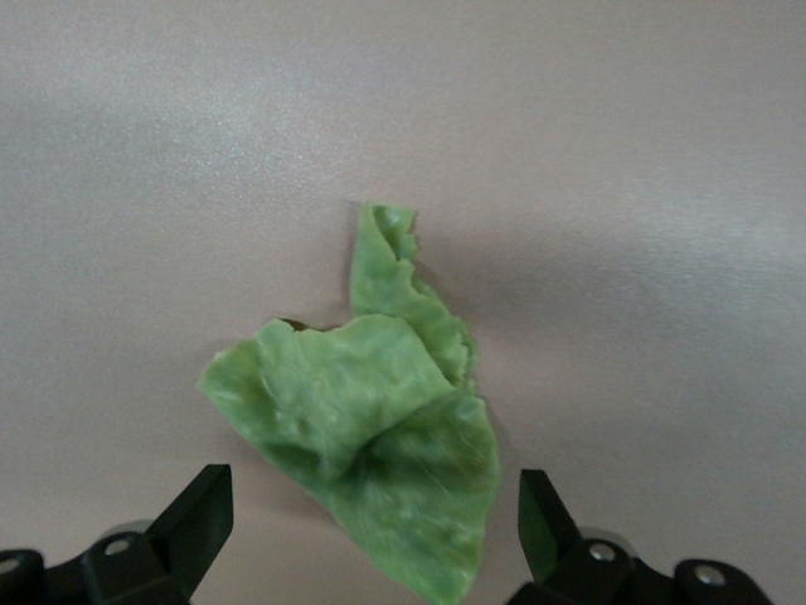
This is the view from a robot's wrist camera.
In the gripper's camera frame: up or down to point at the leaf at (378, 435)? Use a full sentence.
In image space, the end effector points at the leaf at (378, 435) after moving up.
What's the depth to the leaf at (378, 435)? A rough figure will do. Tell me briefly.
The camera depth at the leaf at (378, 435) is 7 in.
